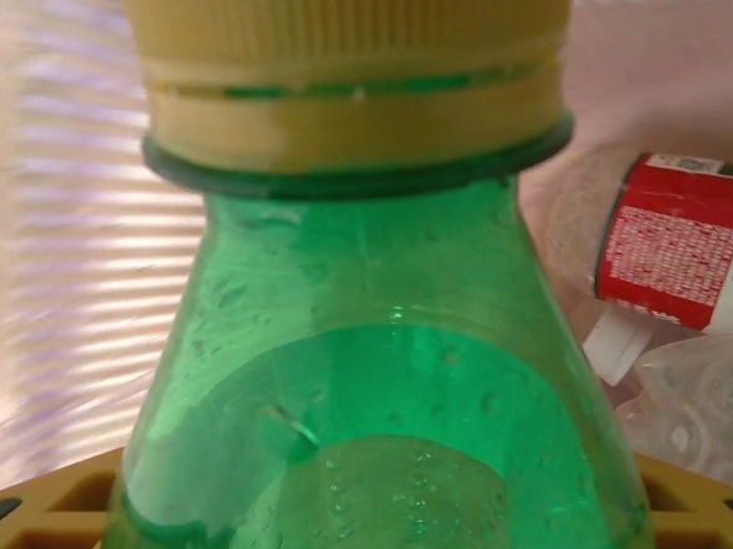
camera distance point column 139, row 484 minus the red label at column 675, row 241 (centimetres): -10.2
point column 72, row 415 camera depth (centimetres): 38.7
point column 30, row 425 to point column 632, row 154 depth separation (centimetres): 19.1
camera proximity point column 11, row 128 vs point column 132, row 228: point column 11, row 128
